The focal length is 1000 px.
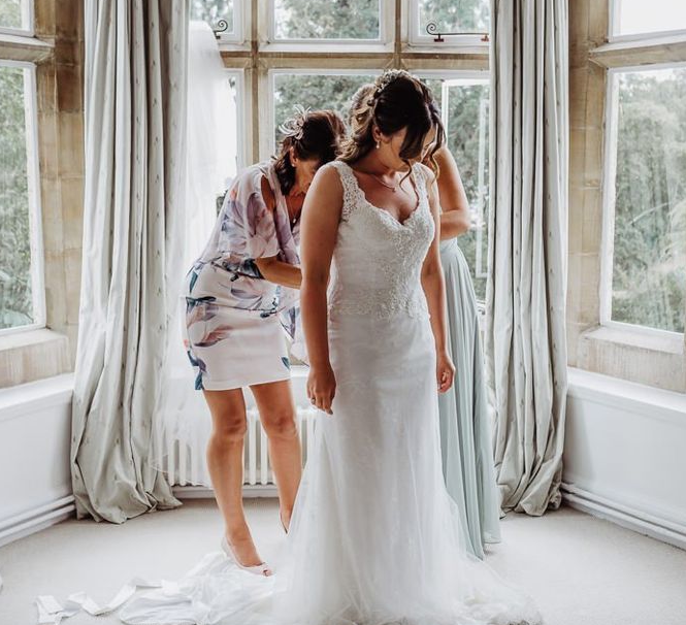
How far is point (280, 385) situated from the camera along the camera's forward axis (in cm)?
358

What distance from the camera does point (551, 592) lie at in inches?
133

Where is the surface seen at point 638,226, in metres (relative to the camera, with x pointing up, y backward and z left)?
(0.37, -4.26, -1.26)

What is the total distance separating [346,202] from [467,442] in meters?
1.13

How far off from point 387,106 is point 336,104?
1719mm

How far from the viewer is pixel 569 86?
429 centimetres

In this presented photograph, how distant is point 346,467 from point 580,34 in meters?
2.29

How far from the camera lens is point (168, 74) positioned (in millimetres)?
4074

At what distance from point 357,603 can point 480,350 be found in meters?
1.07

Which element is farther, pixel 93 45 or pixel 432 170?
pixel 93 45

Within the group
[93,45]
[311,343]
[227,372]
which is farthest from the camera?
[93,45]

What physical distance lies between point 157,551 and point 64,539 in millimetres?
397

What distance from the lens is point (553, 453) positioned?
4.25m

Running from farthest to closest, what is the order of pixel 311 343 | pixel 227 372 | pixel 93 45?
pixel 93 45
pixel 227 372
pixel 311 343

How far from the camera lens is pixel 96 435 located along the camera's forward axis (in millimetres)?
4162

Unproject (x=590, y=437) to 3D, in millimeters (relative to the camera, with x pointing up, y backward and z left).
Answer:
(-522, -4168, -1031)

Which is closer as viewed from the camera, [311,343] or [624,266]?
[311,343]

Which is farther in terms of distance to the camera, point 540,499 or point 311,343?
point 540,499

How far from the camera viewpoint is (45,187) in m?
4.30

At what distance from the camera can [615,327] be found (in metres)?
4.38

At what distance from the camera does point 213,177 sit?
433cm

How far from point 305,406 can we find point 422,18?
1787mm

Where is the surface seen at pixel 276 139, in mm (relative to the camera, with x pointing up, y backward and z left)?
(775, -4499, 296)
